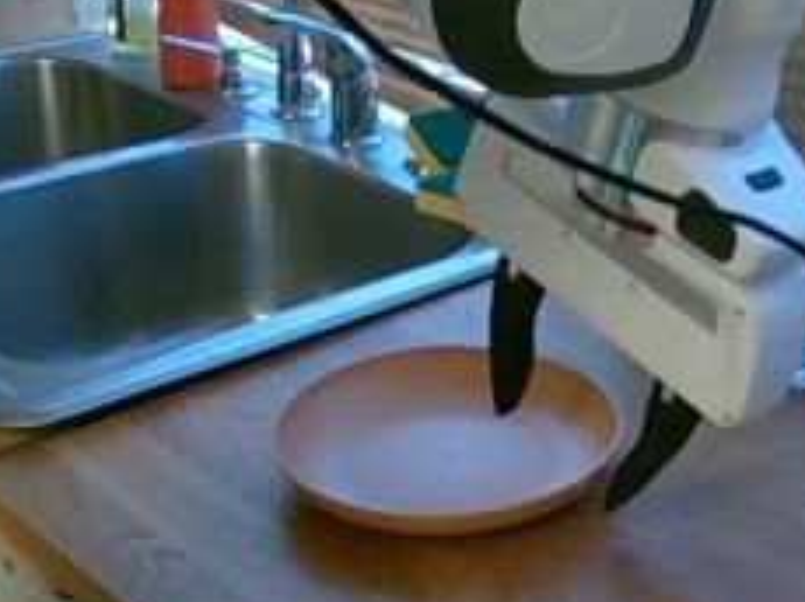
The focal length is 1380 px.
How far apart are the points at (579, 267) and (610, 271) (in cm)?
2.0
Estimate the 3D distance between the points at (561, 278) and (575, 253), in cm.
1.7
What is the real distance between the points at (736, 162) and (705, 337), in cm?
7.7
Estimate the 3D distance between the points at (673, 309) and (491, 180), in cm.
12.2
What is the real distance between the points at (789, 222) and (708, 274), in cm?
4.0
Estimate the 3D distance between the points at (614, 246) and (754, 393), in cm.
9.7
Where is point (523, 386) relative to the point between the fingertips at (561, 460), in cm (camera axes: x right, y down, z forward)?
-2.1, -3.9, 0.6
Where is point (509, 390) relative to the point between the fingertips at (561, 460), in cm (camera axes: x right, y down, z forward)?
-2.8, -3.7, -0.2
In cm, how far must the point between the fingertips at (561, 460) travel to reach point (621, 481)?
5.4
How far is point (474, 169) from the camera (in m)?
0.674
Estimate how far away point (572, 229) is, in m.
0.641
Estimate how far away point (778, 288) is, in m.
0.579
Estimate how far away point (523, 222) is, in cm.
66.2
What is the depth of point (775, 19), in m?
0.535
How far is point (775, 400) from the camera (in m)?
0.614
